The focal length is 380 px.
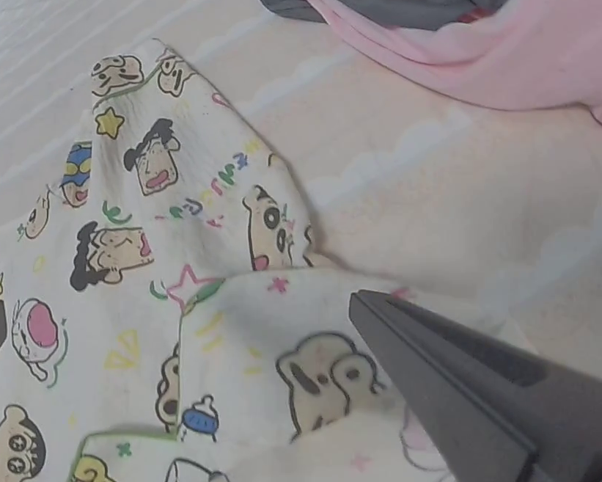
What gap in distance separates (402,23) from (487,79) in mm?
57

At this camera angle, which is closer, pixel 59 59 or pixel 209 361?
pixel 209 361

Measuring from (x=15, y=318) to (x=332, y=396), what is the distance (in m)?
0.206

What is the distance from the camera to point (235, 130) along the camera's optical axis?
21.3cm

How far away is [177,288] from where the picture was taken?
176mm

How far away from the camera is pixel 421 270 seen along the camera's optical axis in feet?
0.554

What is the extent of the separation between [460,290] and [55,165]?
0.298m

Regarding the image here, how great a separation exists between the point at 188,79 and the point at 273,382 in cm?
19.6

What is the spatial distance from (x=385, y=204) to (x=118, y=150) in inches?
6.81

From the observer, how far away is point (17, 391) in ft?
0.641

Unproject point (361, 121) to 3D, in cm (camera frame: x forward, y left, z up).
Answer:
(19.9, -3.4, 6.0)

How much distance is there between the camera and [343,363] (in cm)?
14.4

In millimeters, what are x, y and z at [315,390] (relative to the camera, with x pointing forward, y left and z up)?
(146, -7, -54)

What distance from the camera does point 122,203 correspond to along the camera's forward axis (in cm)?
21.7

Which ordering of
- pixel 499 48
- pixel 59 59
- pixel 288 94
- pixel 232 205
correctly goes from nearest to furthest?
pixel 499 48 → pixel 232 205 → pixel 288 94 → pixel 59 59

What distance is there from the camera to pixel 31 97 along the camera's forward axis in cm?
33.3

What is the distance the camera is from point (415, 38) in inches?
7.18

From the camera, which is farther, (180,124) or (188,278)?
(180,124)

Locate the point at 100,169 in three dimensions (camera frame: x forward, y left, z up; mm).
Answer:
(226, 131, 43)

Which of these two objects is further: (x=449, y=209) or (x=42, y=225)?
(x=42, y=225)

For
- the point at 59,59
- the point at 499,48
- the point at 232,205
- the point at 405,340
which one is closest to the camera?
the point at 405,340

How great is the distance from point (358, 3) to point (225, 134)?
109mm

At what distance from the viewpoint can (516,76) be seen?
15.5 cm
